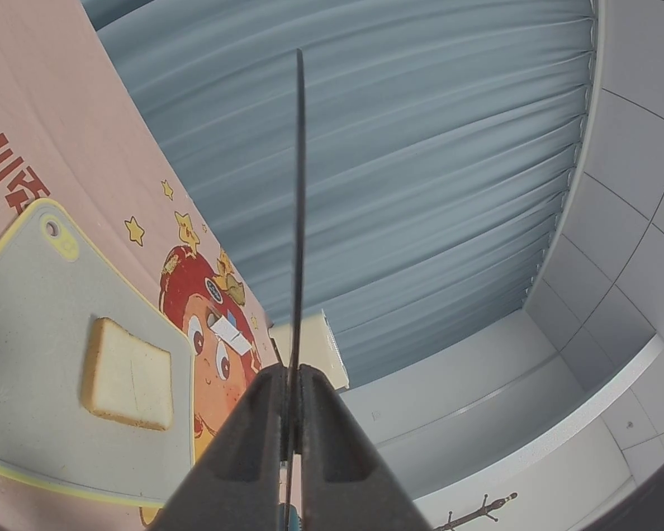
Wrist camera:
- As seen in the photo, which lies farther from the camera: the spot at pixel 276,292 or the spot at pixel 66,370?
- The spot at pixel 276,292.
- At what distance from the camera does the spot at pixel 238,73 appear, in inches?
- Around 31.2 inches.
- How far does the spot at pixel 58,258 lie from the point of view of this shot, in inches?
- Around 6.5 inches.
- which is nearer, the spot at pixel 489,266 or the spot at pixel 132,62
- The spot at pixel 132,62.
- Give the depth of the spot at pixel 112,309 relative to the camera. Answer in inches.
- Around 8.6 inches.
- I'm wondering how far the spot at pixel 276,292 is from the spot at pixel 66,370. Answer in inches.
- Around 56.6 inches.
